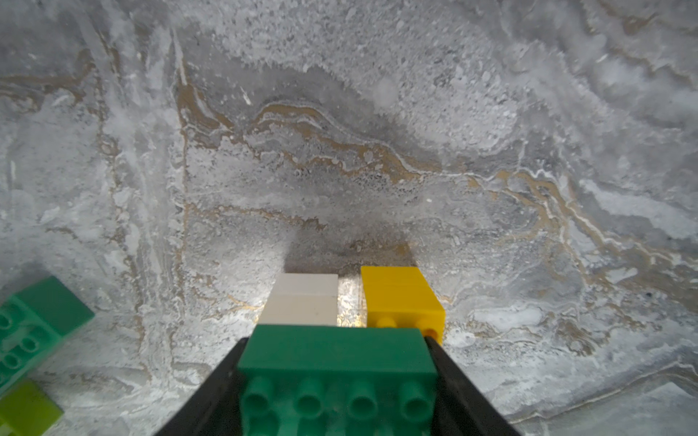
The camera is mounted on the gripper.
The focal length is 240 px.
Operator: Reading the picture upward from its lower edge, which comes last, the yellow column or the long dark-green brick at pixel <336, 377>?
a. the long dark-green brick
b. the yellow column
Robot: b. the yellow column
Operator: Viewing this photo on a small screen that starts at the top and scrolls down, which of the long dark-green brick at pixel <336, 377> or the yellow column comes into view last?
a. the yellow column
b. the long dark-green brick
Robot: b. the long dark-green brick
